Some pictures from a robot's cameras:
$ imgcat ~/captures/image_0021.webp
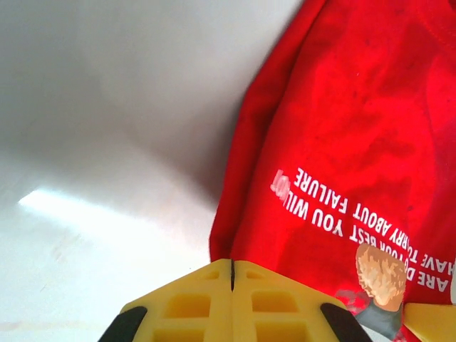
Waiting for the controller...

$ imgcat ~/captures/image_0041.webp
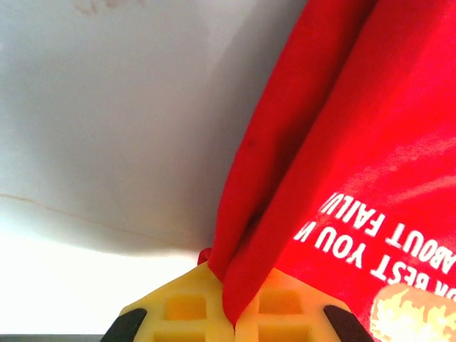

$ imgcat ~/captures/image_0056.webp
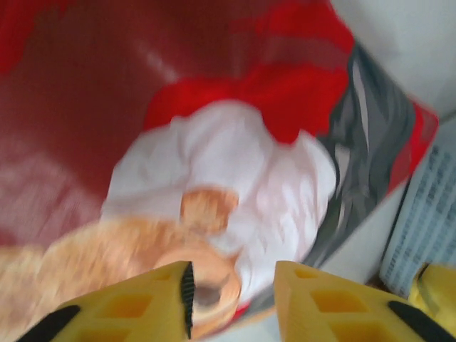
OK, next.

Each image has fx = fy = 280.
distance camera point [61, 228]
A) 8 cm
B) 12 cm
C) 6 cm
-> B
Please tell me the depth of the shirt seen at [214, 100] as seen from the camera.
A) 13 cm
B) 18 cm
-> A
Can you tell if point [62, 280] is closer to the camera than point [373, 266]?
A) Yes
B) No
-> A
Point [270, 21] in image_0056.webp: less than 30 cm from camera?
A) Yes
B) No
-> A
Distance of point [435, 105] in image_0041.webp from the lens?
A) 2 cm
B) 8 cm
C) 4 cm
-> B
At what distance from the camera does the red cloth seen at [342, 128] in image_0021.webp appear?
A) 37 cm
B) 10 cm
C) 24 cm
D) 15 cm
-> D
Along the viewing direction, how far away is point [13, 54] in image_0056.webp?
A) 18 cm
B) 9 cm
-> B
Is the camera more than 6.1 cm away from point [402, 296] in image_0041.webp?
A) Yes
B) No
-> A
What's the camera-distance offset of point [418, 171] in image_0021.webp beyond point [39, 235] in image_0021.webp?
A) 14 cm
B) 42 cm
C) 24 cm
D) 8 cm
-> D
